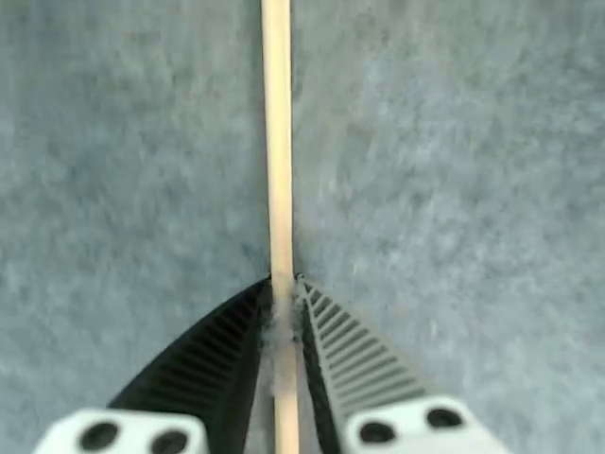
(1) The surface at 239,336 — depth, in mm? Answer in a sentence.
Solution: It's roughly 107 millimetres from the lens.
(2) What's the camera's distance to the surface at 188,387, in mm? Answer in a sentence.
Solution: I'd say 90 millimetres.
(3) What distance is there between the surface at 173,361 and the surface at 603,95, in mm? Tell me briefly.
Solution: About 137 millimetres apart.
